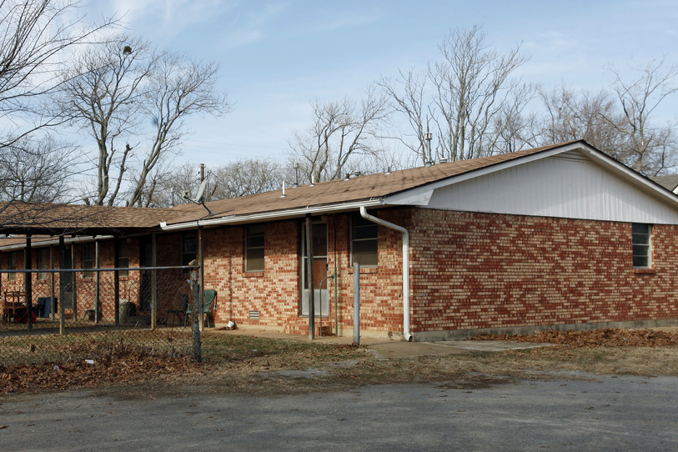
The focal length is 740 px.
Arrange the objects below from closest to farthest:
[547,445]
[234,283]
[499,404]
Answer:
[547,445] < [499,404] < [234,283]

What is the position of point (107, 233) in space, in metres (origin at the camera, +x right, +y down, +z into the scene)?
(-6.31, 0.22, 20.15)

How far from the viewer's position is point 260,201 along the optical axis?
20.0 meters

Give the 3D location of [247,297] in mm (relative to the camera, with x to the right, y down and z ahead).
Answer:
(-2279, 1772, 18349)

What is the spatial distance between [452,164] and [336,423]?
498 inches

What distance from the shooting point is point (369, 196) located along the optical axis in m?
14.0

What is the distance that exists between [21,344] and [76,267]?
1368cm

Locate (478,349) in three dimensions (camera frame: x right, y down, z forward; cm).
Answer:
(250, 222, 1332)

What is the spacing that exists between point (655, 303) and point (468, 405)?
13.1 metres

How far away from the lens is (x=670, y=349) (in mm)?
14049

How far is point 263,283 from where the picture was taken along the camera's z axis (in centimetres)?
1786

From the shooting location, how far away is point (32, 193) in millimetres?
11091

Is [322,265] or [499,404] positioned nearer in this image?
[499,404]

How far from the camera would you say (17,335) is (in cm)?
1091

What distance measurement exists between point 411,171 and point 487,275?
437cm

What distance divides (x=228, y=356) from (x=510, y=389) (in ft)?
16.1

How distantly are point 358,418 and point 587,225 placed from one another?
39.9ft

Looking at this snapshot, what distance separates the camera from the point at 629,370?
1100 cm

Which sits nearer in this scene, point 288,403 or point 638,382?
point 288,403

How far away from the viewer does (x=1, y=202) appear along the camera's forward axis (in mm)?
17149

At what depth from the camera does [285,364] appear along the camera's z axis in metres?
11.2

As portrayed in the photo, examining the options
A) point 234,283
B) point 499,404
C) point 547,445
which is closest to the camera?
point 547,445

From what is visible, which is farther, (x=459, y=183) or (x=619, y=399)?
(x=459, y=183)
